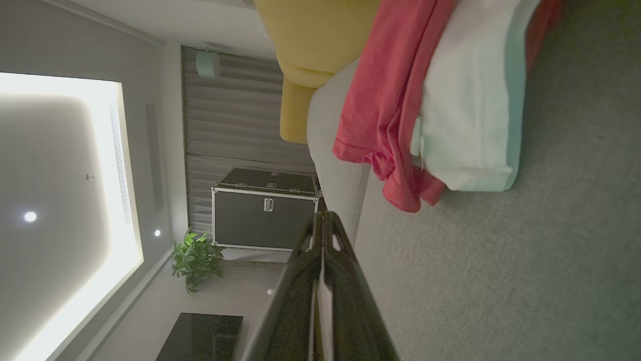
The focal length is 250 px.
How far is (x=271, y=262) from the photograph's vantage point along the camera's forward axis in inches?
141.84

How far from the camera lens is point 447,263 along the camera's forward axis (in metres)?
0.178

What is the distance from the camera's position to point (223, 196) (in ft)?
8.840

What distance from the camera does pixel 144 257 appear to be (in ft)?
11.095

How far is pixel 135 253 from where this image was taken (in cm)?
317.1

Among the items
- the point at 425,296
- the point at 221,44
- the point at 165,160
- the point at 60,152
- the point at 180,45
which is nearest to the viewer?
the point at 425,296

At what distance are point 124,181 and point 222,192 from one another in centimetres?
120.2

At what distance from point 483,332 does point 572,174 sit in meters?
0.099

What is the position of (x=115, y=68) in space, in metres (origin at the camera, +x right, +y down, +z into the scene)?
(-2.099, -1.339, 2.424)

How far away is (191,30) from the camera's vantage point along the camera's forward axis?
7.439 ft

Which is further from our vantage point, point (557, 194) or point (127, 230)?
point (127, 230)

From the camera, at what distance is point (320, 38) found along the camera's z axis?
2.401 feet

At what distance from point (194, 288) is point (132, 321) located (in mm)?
730

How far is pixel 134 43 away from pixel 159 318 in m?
3.123

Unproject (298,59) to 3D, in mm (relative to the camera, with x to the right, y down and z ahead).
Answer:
(-112, -703, 1224)

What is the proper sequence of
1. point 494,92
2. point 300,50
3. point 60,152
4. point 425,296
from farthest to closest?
point 60,152
point 300,50
point 425,296
point 494,92

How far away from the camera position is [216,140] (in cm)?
358.3

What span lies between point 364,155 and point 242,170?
3.400 m

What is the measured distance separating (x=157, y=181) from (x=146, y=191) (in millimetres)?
286

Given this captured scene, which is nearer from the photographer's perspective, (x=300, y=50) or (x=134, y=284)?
(x=300, y=50)

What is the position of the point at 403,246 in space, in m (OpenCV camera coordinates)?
(0.081, 0.045, 0.242)

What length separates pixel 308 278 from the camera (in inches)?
2.84

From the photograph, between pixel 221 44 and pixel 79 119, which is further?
pixel 221 44
